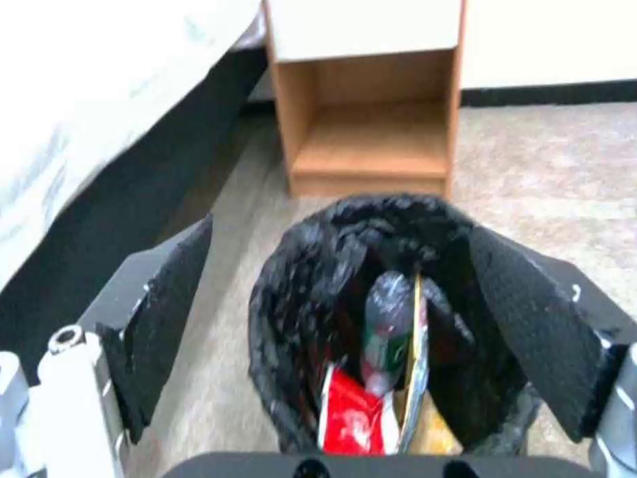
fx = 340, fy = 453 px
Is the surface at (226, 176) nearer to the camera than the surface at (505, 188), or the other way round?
the surface at (505, 188)

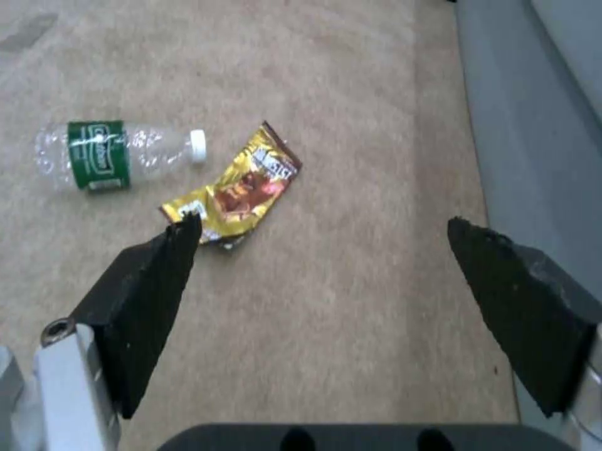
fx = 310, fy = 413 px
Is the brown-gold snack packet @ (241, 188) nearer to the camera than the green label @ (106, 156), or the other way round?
the green label

